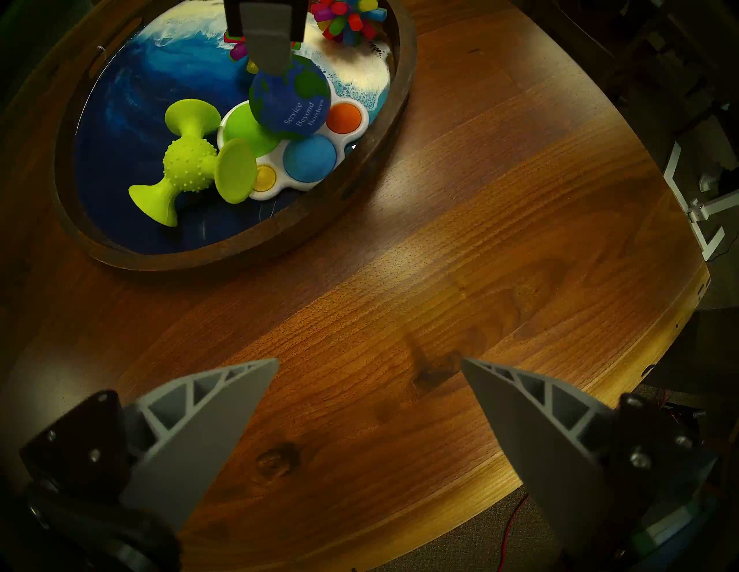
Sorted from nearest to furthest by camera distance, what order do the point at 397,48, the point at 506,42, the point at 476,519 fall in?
the point at 397,48 → the point at 506,42 → the point at 476,519

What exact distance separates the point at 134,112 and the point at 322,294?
12.06 inches

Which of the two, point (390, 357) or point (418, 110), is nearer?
point (390, 357)

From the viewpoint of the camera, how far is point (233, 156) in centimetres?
20.1

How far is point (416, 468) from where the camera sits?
24.0 cm

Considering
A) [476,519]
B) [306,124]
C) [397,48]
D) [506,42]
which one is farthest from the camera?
[476,519]

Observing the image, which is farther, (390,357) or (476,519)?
(476,519)

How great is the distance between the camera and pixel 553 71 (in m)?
0.279

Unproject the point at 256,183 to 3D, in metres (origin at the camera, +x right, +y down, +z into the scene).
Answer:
(-0.100, -0.092, 0.240)

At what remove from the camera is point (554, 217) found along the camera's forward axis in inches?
10.31

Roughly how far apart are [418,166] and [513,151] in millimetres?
103

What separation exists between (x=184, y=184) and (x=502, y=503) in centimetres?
133.3

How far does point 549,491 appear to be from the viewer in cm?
6.1

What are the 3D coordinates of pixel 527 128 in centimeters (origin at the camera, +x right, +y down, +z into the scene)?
(16.9, -16.9, 27.1)

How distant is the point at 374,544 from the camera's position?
23.2cm

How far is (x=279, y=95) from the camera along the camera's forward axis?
7.39 inches

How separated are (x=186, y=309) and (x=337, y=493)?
8.70 inches

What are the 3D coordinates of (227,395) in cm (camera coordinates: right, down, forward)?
(-4.2, 3.2, 7.8)

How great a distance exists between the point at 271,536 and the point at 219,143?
0.382 metres

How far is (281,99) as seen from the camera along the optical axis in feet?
0.621

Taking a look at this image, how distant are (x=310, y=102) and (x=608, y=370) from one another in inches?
14.45

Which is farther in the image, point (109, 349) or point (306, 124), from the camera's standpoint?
point (109, 349)

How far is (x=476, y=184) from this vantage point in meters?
0.264
